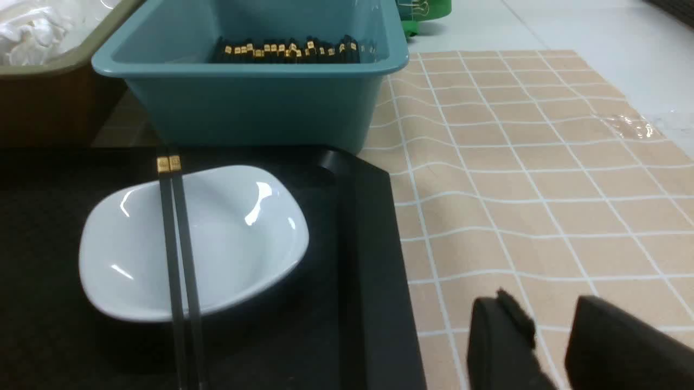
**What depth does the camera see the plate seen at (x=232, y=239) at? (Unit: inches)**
12.4

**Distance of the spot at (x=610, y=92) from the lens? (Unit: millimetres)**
510

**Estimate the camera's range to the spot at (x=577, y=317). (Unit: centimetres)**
10.7

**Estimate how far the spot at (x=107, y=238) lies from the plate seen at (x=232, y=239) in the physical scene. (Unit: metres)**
0.073

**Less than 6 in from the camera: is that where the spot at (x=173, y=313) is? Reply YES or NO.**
NO.

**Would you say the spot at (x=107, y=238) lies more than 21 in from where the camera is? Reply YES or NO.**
NO.

